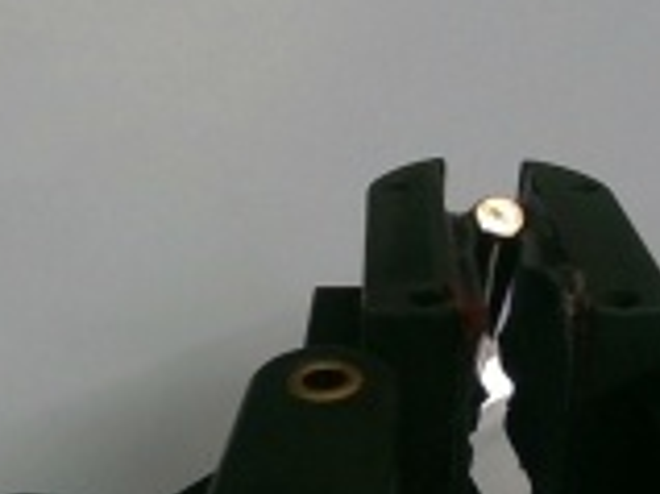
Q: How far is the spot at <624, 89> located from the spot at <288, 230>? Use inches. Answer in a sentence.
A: The vector from the spot at <624, 89> to the spot at <288, 230> has a length of 3.7 inches.
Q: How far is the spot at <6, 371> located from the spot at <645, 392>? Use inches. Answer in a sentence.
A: The vector from the spot at <6, 371> to the spot at <645, 392> has a length of 4.5 inches.
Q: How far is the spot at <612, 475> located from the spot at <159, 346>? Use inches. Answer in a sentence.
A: The vector from the spot at <612, 475> to the spot at <159, 346> has a length of 3.9 inches.
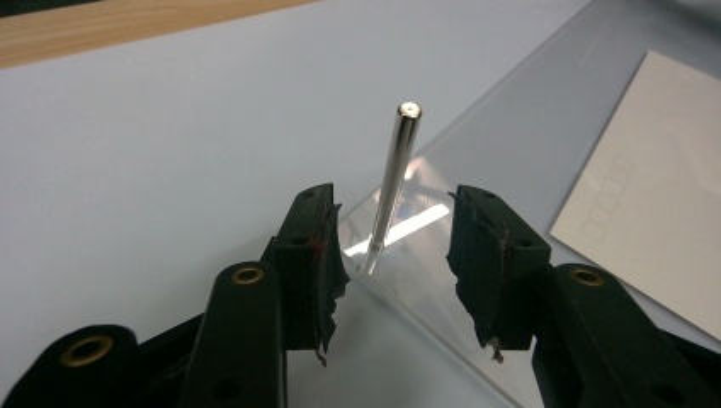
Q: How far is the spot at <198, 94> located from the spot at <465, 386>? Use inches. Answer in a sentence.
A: The vector from the spot at <198, 94> to the spot at <465, 386> has a length of 7.0 inches.
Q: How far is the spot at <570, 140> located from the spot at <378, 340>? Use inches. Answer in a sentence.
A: The vector from the spot at <570, 140> to the spot at <378, 340> has a length of 5.9 inches.
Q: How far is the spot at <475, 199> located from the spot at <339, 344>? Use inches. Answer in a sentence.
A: The vector from the spot at <475, 199> to the spot at <339, 344> has a length of 2.7 inches.
